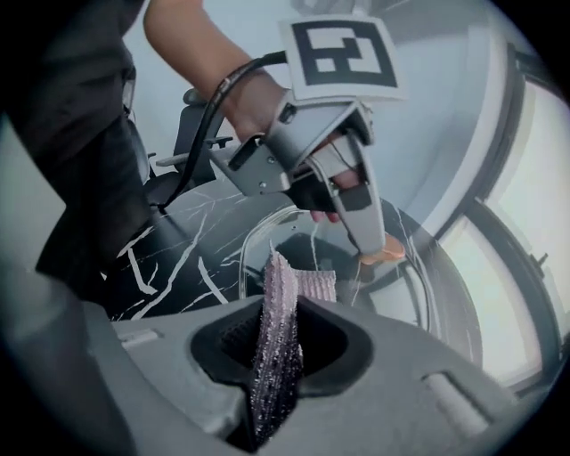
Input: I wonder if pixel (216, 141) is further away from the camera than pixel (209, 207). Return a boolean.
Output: True
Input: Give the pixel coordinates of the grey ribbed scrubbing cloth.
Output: (278, 339)
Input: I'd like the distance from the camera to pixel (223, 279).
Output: 0.139 m from the camera.
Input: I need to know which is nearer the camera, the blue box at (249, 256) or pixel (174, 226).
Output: I don't see the blue box anywhere in the frame.
